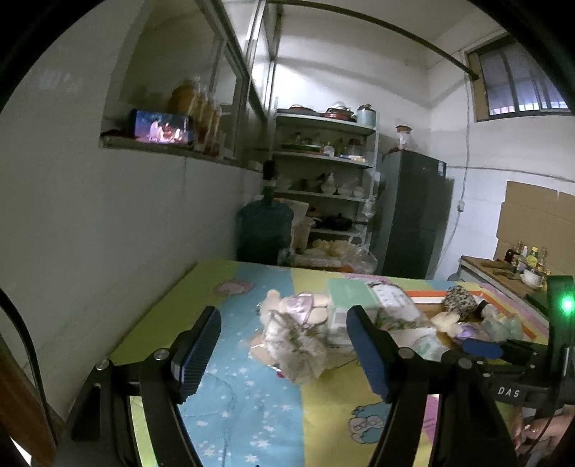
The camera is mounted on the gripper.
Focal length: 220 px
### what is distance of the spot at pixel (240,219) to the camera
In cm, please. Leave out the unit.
106.5

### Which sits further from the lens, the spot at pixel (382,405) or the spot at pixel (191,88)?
spot at pixel (191,88)

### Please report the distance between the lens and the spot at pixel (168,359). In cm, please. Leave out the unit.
6.8

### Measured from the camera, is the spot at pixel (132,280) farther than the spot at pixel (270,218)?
no

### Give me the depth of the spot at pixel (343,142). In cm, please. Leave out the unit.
211.8

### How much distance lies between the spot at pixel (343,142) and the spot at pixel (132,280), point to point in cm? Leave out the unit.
236.8

